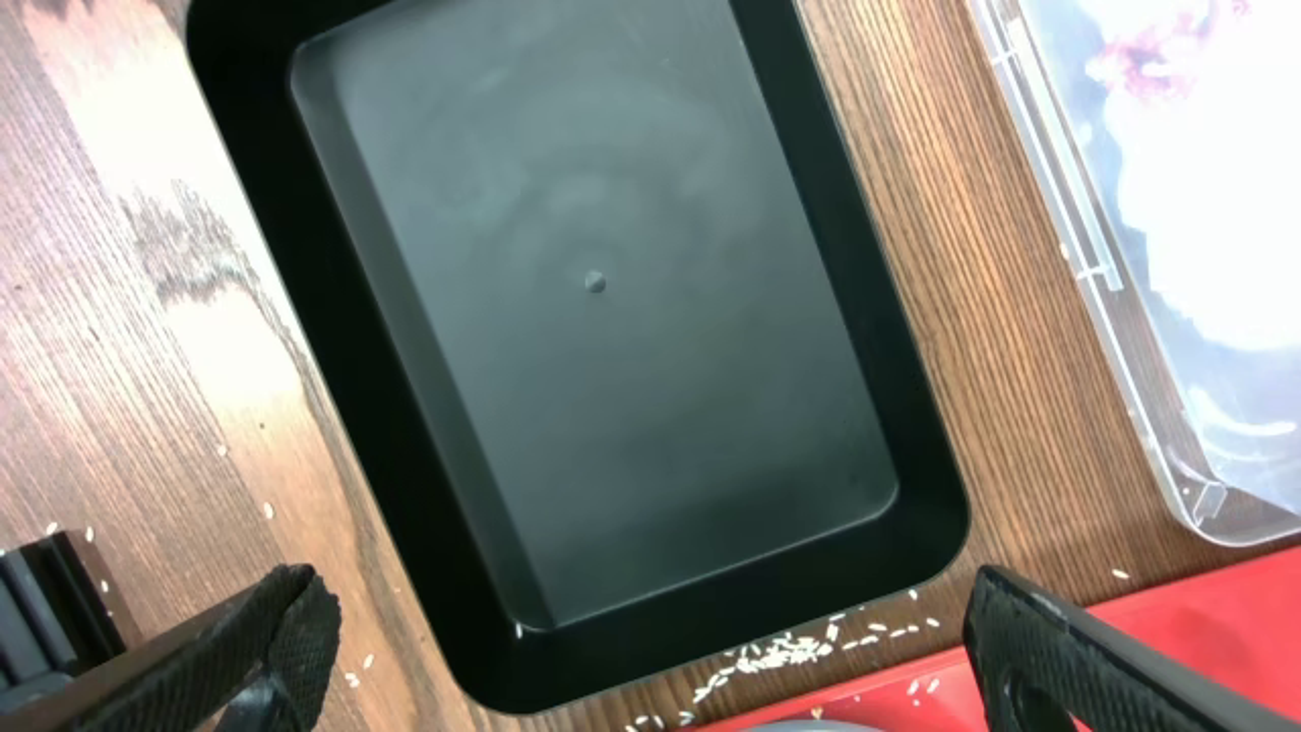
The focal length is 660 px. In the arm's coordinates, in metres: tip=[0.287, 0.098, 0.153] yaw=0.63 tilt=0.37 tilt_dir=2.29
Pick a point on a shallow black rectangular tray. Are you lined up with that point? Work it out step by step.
Shallow black rectangular tray: pixel (549, 173)
Going straight down, the gripper lands at: (663, 417)
Offset right in the image: about -0.045 m
Offset up in the image: about 0.094 m
Image right, in the arm's axes = (cos(yaw), sin(yaw)) = (cos(0.63), sin(0.63)) = (0.808, 0.589)
Image up, in the arm's axes = (-sin(yaw), cos(yaw)) = (-0.589, 0.808)
Move = offset right * image right + offset up * image up = -0.045 * (0.808, 0.589) + 0.094 * (-0.589, 0.808) = (-0.092, 0.049) m
Goal = tip + move = (0.287, 0.098) + (-0.092, 0.049) = (0.195, 0.147) m
Distance to move = sqrt((-0.092)^2 + 0.049^2) = 0.104 m
Lined up (within 0.02 m)? 0.104 >= 0.02, so no
